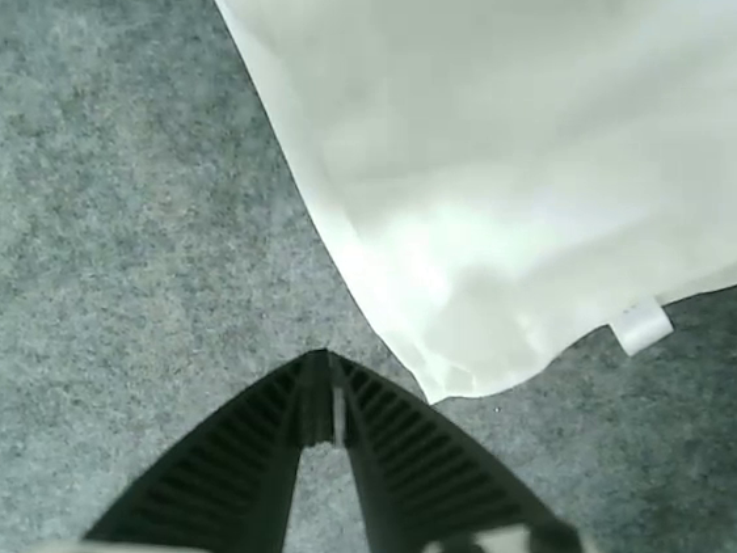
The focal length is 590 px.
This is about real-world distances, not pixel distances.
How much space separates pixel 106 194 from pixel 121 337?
0.043m

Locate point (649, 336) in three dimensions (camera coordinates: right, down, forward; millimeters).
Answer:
(84, 18, 179)

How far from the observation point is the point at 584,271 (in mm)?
168

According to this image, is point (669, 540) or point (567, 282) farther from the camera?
point (669, 540)

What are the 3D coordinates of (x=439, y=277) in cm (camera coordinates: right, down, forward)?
(2.0, 0.0, 16.6)

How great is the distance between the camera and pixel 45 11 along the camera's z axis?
0.440 feet

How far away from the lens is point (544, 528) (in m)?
0.078

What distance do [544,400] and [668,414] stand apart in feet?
0.134

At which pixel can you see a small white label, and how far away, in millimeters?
(641, 329), 177 millimeters

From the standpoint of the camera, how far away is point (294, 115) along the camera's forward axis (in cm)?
14.6

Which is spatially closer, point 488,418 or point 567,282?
point 567,282

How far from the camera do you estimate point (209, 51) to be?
0.140 metres

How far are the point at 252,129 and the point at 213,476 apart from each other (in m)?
0.088

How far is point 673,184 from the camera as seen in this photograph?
158 millimetres

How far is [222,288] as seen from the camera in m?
0.165

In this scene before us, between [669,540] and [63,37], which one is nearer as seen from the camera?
[63,37]

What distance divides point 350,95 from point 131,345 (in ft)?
0.313

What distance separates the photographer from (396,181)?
0.506ft
